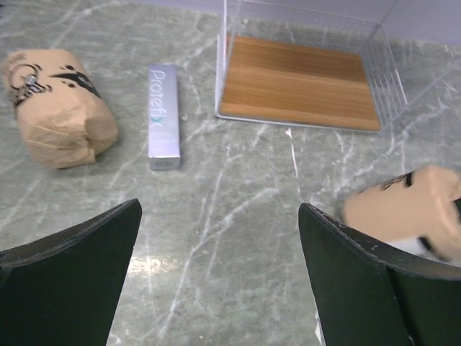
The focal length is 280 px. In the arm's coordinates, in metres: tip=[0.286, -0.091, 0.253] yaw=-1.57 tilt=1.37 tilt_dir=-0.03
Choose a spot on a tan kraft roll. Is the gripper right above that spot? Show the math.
Tan kraft roll: at (68, 125)
Going straight down, the gripper lands at: (189, 274)
Offset right in the image ≈ -0.152 m
Offset up in the image ≈ 0.135 m
Image right, in the arm's axes = (cos(yaw), sin(yaw)) = (cos(-1.57), sin(-1.57)) = (0.001, -1.000)
Image up, in the arm's axes = (-sin(yaw), cos(yaw)) = (1.000, 0.001)
Move = offset right · image right + offset up · image up = -0.152 · (0.001, -1.000) + 0.135 · (1.000, 0.001) = (0.135, 0.152) m
Target = tip + move = (0.286, -0.091) + (0.135, 0.152) = (0.421, 0.061) m
Distance to move = √(0.135² + 0.152²) = 0.203 m
Lined up (within 0.02 m)? 0.203 ≥ 0.02, so no
